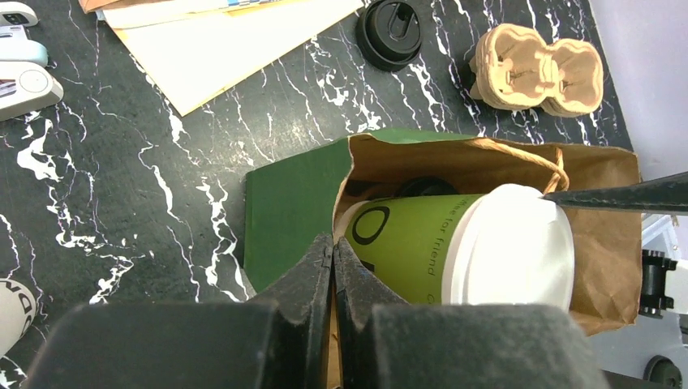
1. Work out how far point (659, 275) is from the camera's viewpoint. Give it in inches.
17.1 inches
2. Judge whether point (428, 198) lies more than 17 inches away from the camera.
nope
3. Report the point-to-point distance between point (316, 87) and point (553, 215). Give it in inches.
12.9 inches
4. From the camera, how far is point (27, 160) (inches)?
12.6 inches
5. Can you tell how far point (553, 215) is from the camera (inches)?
6.3 inches
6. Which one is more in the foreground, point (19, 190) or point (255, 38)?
point (19, 190)
